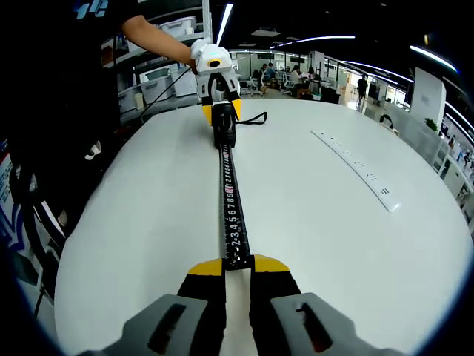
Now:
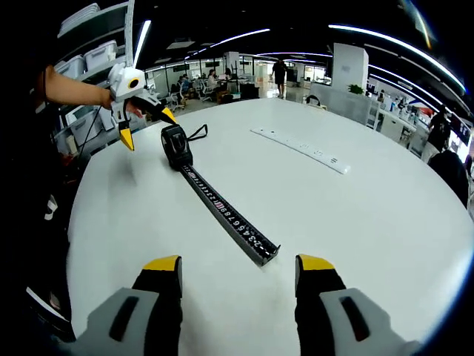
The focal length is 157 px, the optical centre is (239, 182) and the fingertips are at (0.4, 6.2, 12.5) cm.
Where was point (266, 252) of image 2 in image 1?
[238, 256]
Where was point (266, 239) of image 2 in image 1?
[246, 243]
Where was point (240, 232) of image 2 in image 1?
[227, 223]
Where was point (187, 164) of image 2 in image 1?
[227, 144]
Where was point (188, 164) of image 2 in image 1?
[229, 144]
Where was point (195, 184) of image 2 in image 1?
[222, 164]
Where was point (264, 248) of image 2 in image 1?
[238, 251]
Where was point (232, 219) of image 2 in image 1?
[231, 207]
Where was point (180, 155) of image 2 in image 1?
[223, 133]
